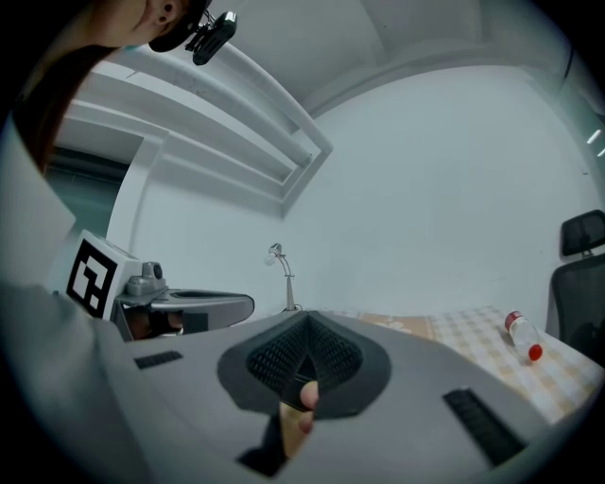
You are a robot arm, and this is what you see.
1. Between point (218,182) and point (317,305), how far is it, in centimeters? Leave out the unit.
102
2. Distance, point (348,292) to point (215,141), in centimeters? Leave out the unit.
133
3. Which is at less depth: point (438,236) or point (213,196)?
point (438,236)
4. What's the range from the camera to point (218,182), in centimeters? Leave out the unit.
80
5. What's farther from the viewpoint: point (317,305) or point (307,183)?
point (307,183)
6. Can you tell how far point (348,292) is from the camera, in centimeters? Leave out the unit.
76
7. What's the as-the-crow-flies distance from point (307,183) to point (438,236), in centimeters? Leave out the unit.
92
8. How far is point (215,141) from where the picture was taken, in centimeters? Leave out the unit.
78
